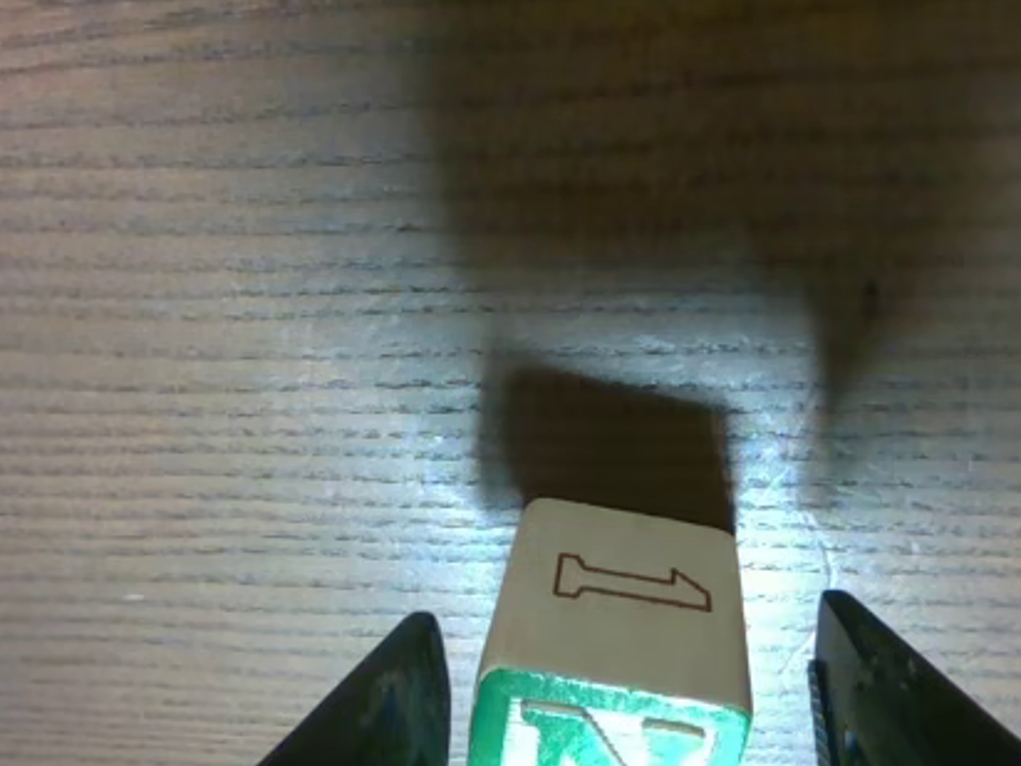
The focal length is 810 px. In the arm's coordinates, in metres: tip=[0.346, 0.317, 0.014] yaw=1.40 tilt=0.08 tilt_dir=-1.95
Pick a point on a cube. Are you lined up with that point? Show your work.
Cube: pixel (610, 717)
Going straight down, the gripper lands at: (609, 675)
Error right in the picture ≈ 0.001 m
Error up in the picture ≈ 0.002 m
Picture right, in the arm's axes = (cos(yaw), sin(yaw)) = (cos(1.40), sin(1.40)) = (0.170, 0.985)
Picture up, in the arm's axes = (-sin(yaw), cos(yaw)) = (-0.985, 0.170)
Move = error right · picture right + error up · picture up = 0.001 · (0.170, 0.985) + 0.002 · (-0.985, 0.170) = (-0.002, 0.001) m
Target = tip + move = (0.346, 0.317) + (-0.002, 0.001) = (0.344, 0.318) m
Length of the move = √((-0.002)² + 0.001²) = 0.002 m
Lined up (within 0.02 m)? 0.002 < 0.02, so yes
